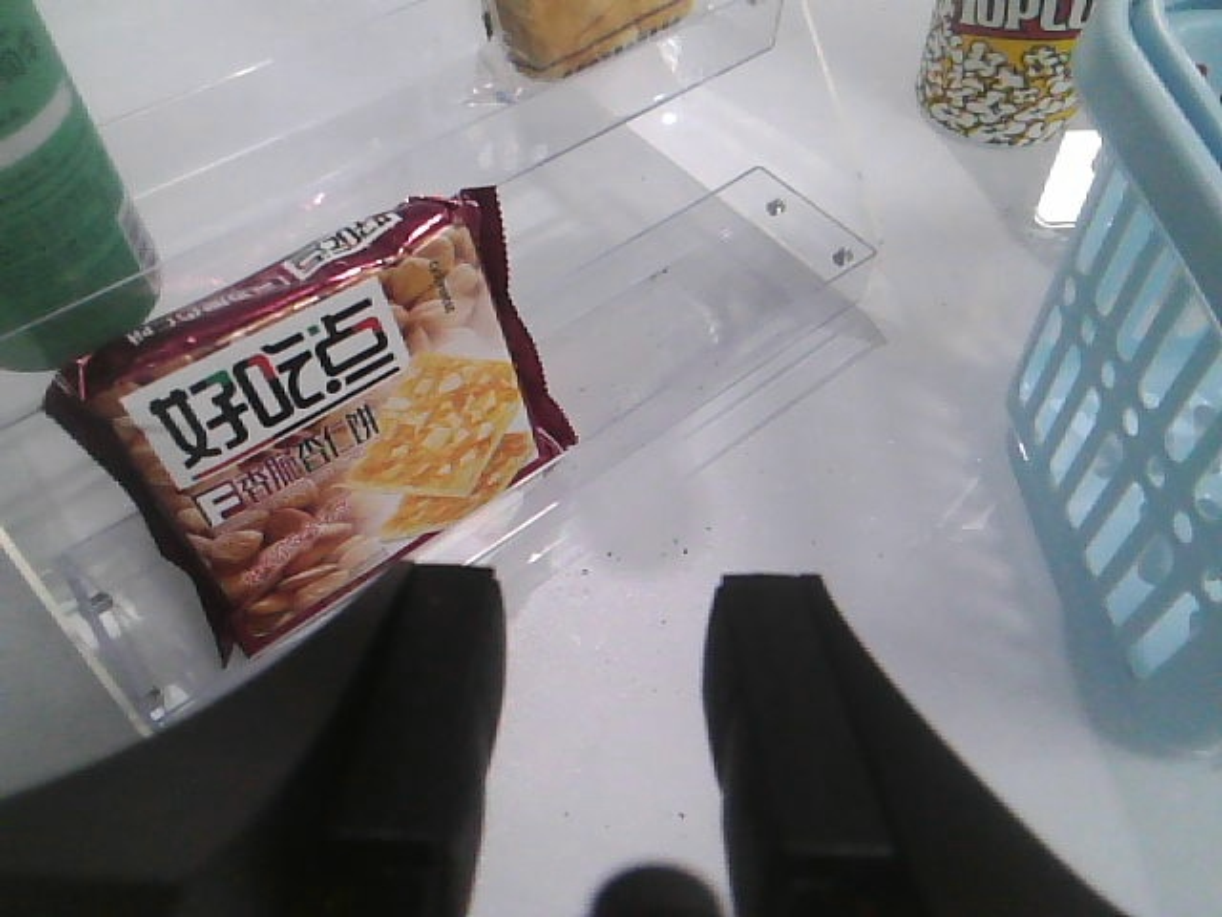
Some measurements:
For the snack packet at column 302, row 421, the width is 5 inches.
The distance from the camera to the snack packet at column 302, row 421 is 11 inches.
